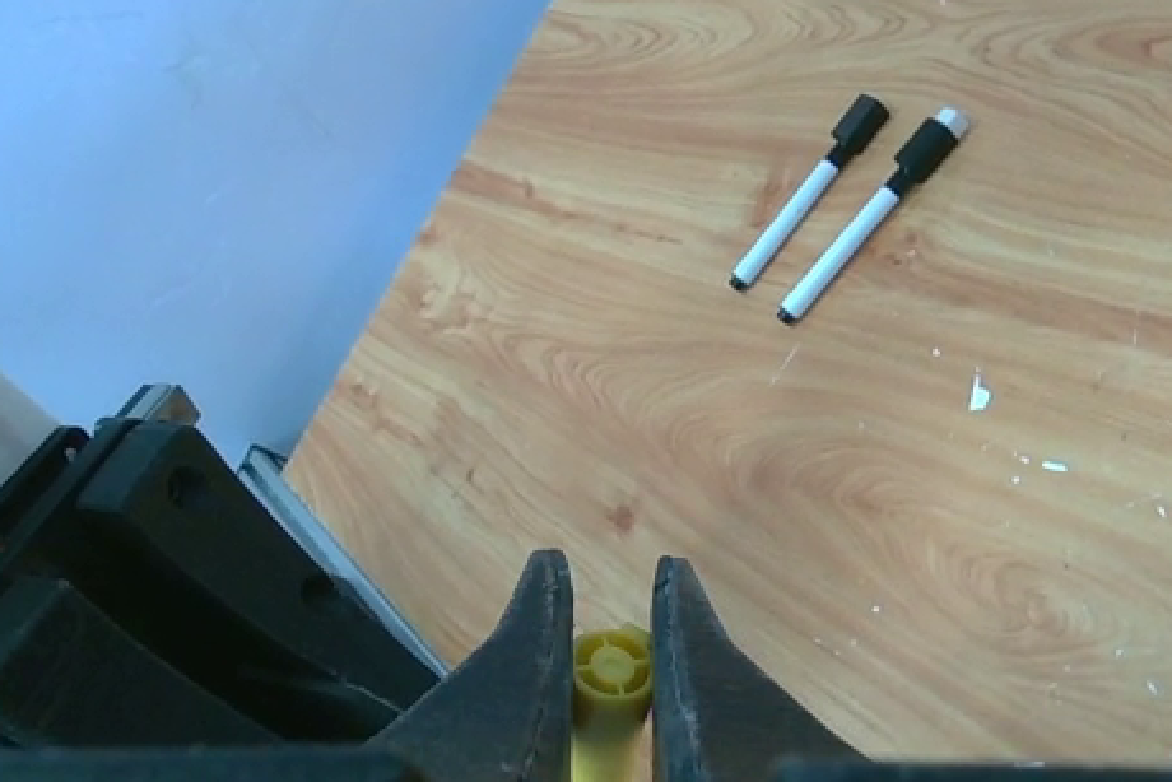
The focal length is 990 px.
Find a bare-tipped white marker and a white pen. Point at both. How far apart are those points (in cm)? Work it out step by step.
Bare-tipped white marker: pixel (943, 131), depth ~ 40.7 cm
White pen: pixel (857, 126), depth ~ 44.2 cm
Gap in the image plane ~ 3.1 cm
Depth gap = 44.2 - 40.7 = 3.5 cm
Distance = sqrt(gap in the image plane**2 + depth gap**2) = sqrt(3.1**2 + 3.5**2) = 4.7 cm
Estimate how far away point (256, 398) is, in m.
0.75
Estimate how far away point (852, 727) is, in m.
0.35
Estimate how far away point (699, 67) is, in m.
0.56
